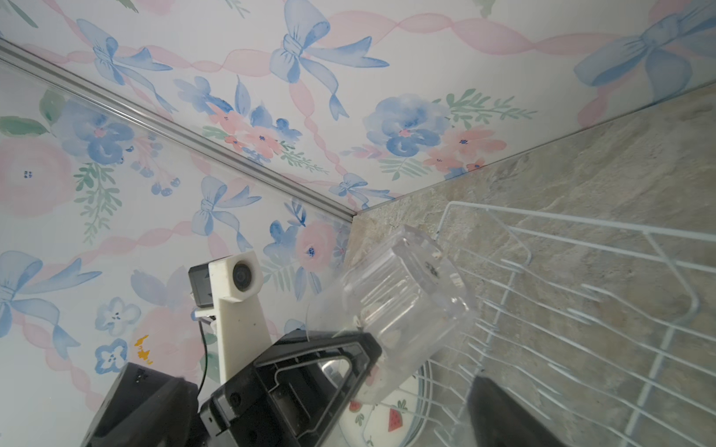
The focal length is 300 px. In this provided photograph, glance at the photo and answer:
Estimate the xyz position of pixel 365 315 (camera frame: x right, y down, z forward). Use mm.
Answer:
(4, 53, 183)

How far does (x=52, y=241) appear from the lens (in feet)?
1.705

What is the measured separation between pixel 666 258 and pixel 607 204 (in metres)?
0.080

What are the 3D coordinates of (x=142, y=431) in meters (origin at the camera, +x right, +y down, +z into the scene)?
(-0.052, 0.047, 0.066)

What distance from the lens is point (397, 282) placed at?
179 mm

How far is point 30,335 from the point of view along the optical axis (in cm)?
47.8

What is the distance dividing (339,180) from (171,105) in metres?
0.410

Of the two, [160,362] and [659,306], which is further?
[160,362]

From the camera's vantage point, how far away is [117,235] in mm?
586

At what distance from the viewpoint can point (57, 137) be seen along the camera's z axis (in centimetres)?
55.5

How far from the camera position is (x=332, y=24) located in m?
0.387

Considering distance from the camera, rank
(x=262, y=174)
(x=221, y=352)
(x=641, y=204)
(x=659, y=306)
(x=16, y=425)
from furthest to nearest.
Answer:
1. (x=262, y=174)
2. (x=16, y=425)
3. (x=641, y=204)
4. (x=659, y=306)
5. (x=221, y=352)

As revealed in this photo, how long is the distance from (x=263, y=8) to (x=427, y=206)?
0.439 metres

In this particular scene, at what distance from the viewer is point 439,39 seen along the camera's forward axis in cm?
37.8

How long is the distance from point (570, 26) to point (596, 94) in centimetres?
10.7

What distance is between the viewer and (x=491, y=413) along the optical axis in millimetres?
85

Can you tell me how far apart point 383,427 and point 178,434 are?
0.478 m

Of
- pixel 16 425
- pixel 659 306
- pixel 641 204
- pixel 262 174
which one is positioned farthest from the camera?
pixel 262 174

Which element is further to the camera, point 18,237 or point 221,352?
point 18,237

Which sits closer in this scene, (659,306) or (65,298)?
(659,306)

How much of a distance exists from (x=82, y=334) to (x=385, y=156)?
682 millimetres

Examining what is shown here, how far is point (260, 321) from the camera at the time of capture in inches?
8.90

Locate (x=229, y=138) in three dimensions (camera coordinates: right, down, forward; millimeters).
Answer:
(-313, -192, 688)
